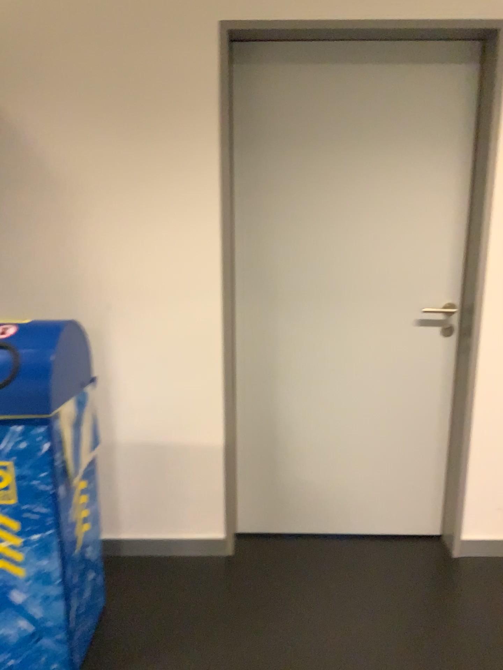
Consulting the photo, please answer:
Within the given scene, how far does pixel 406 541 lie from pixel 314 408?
718 mm

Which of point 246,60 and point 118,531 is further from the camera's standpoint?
point 118,531

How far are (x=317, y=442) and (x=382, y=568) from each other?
551 millimetres

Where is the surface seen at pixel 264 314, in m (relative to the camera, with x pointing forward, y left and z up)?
(2.24, -0.06, 0.05)

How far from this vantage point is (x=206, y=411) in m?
2.19

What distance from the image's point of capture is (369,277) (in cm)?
220

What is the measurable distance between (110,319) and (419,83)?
143 centimetres

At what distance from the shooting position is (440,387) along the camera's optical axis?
90.9 inches

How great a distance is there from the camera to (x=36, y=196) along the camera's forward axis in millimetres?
2018

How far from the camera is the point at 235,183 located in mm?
2127

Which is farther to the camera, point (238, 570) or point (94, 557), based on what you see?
point (238, 570)

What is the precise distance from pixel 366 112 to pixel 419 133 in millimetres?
210

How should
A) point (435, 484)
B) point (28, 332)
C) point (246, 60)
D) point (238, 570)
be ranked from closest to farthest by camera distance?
point (28, 332) < point (246, 60) < point (238, 570) < point (435, 484)

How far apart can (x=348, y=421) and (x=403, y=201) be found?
91cm

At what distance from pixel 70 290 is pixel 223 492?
1.00m

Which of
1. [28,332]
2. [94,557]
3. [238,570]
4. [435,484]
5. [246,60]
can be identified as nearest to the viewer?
[28,332]

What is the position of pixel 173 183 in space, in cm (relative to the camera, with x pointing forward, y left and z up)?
(200, 28, 51)

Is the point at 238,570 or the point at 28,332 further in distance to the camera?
the point at 238,570

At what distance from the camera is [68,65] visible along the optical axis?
1.91m

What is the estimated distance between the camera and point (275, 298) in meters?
2.23

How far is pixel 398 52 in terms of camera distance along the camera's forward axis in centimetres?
201

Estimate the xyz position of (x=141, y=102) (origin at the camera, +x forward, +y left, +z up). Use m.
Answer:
(1.94, 0.38, 0.78)

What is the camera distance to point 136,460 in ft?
7.38
